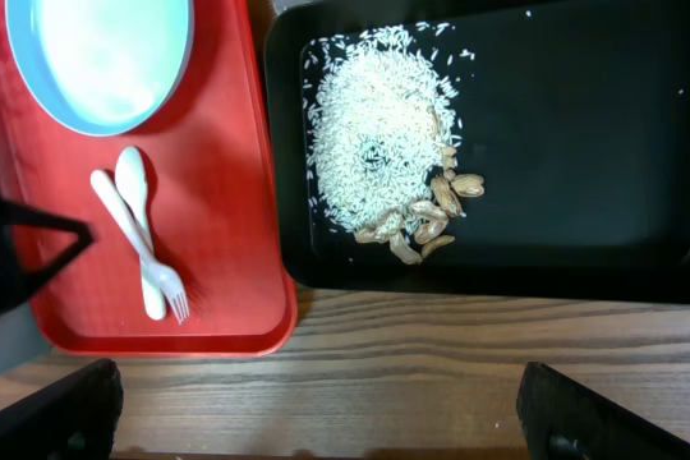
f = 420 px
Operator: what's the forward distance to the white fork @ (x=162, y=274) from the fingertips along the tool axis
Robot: around 24.6cm
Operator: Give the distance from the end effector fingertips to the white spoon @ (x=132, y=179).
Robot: around 32.3cm
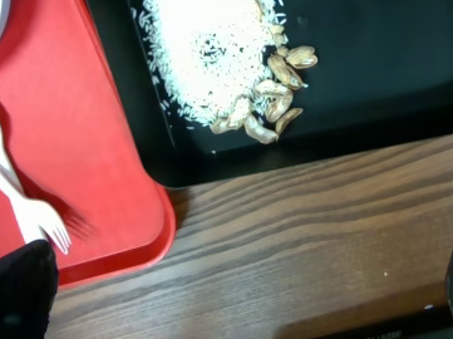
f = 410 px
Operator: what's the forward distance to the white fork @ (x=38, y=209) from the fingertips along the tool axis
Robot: around 21.5cm
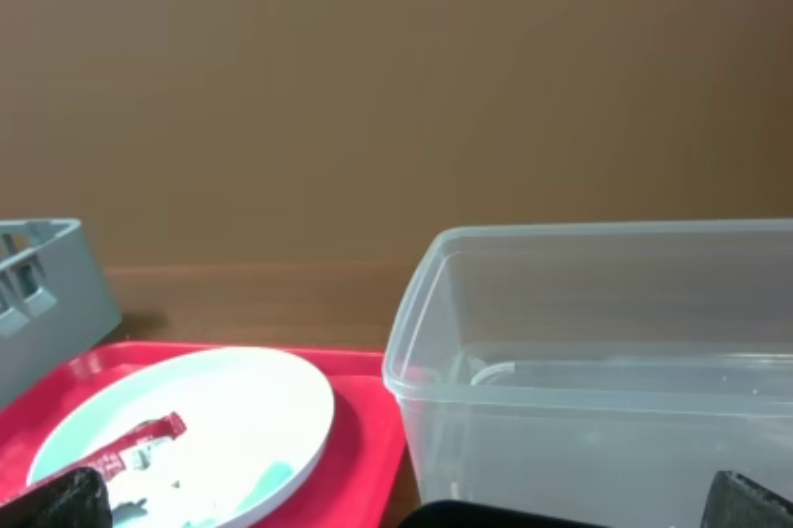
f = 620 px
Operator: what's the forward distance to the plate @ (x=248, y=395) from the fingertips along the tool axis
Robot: around 28.8cm
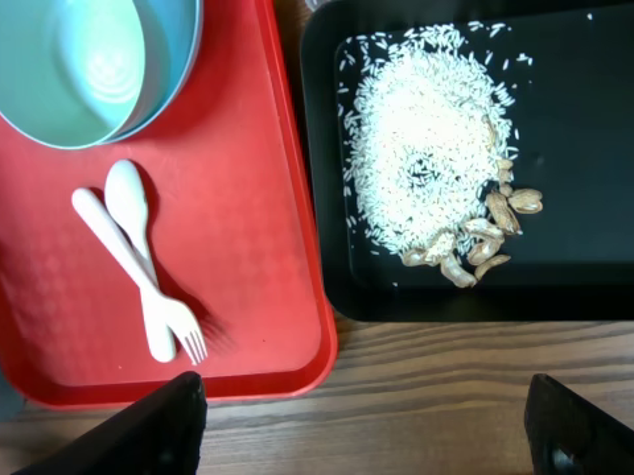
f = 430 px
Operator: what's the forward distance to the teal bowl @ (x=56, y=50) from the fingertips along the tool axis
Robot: around 25.0cm
